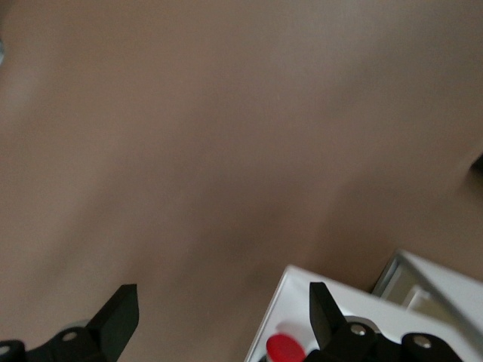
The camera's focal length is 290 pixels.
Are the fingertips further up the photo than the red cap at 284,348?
Yes

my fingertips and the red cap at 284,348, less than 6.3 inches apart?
Yes

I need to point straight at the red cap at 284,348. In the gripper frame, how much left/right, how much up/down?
Right 1.7 inches and down 3.1 inches

